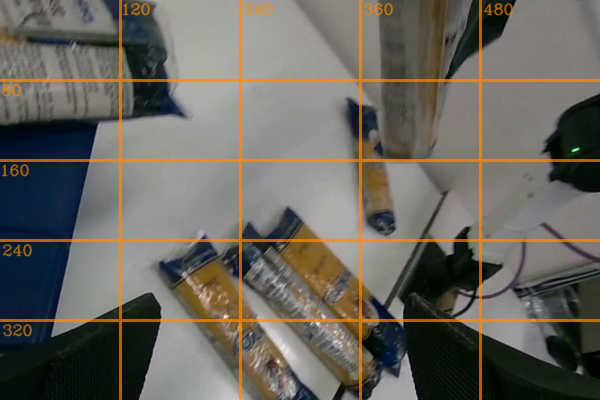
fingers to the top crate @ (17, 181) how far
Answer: 173 mm
